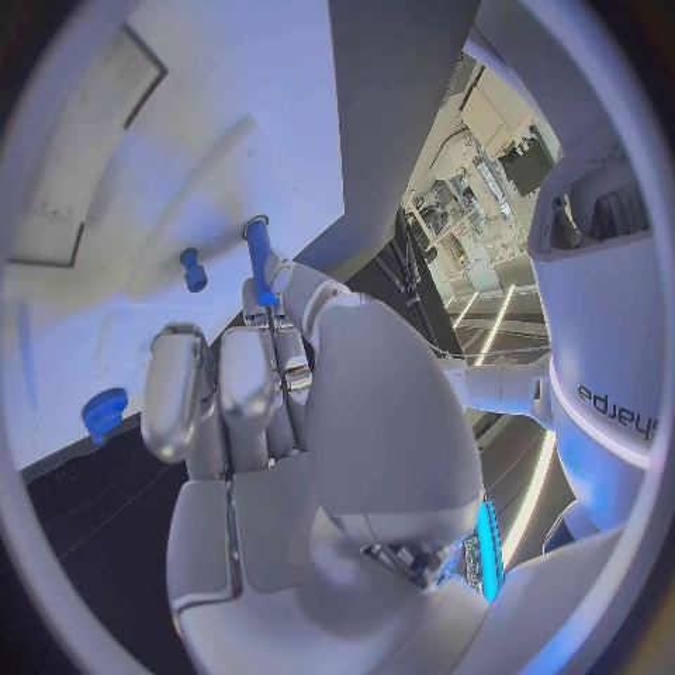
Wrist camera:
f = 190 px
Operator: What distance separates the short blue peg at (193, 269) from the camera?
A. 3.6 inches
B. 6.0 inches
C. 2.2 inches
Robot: A
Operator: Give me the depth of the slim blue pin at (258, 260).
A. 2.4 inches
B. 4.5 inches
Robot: B
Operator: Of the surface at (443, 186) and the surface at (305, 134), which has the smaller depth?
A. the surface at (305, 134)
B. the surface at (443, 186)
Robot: A
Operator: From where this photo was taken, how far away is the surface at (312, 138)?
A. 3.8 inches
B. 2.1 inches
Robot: A
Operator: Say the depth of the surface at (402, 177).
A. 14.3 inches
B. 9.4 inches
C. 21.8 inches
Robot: B
